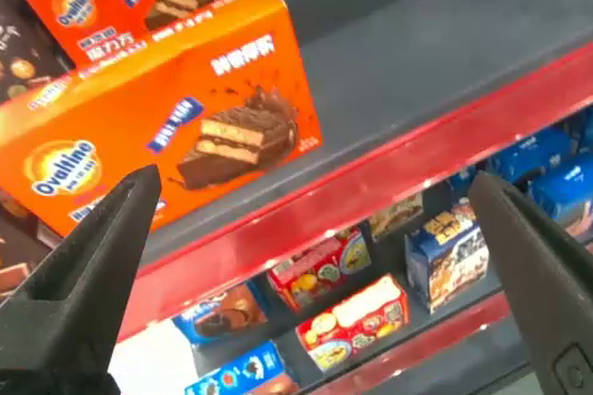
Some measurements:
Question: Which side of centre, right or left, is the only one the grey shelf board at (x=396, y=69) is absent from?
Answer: Left

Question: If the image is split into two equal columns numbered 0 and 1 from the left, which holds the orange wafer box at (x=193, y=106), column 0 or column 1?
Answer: Column 0

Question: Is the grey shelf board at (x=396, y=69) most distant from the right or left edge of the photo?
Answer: Left

